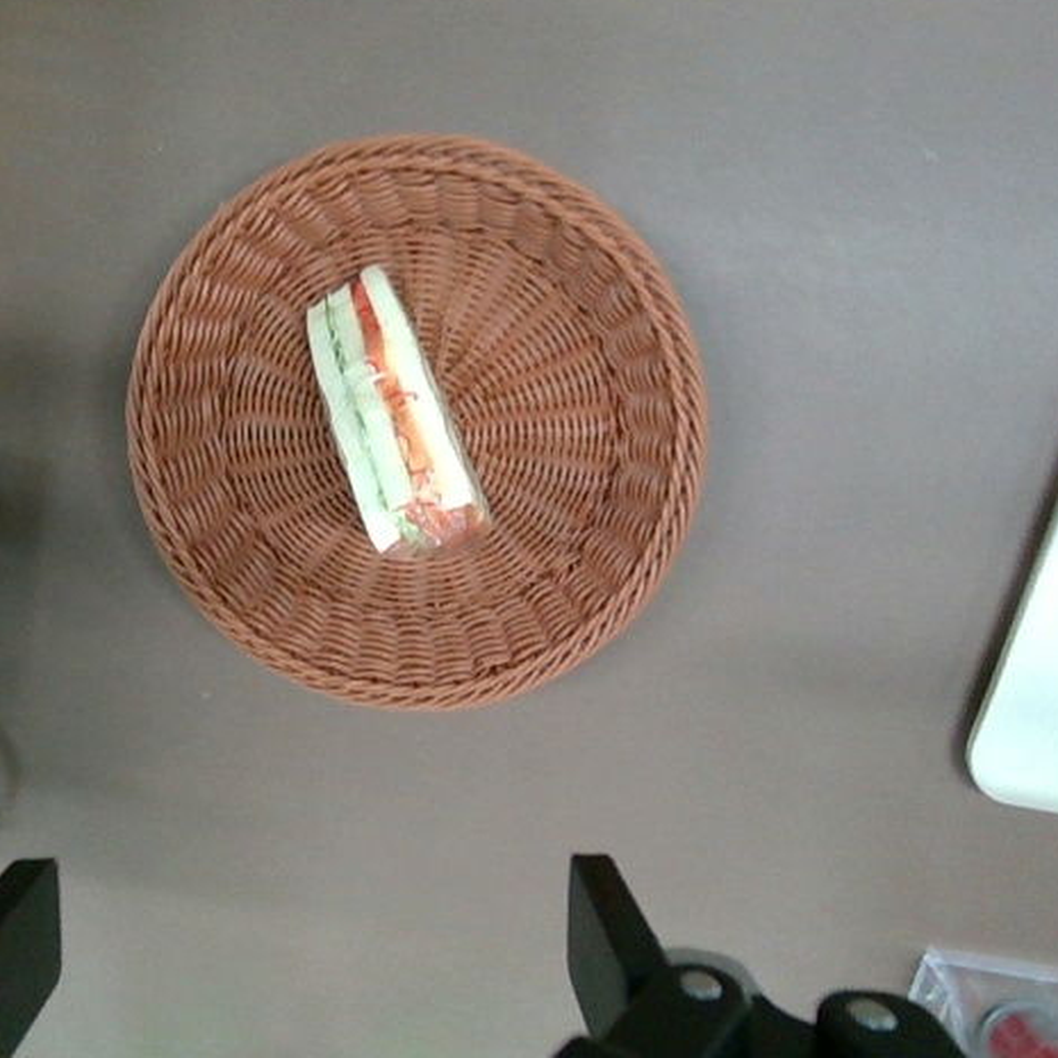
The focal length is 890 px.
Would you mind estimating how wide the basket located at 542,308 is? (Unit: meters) 0.290
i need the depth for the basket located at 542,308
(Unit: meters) 0.467
